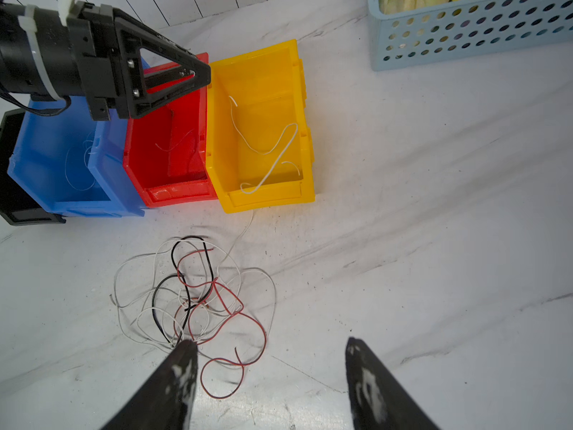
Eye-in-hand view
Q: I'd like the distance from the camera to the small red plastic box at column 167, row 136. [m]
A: 0.398
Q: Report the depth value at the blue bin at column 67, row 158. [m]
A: 0.385
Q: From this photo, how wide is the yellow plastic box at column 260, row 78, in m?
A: 0.119
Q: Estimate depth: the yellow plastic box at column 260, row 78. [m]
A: 0.329
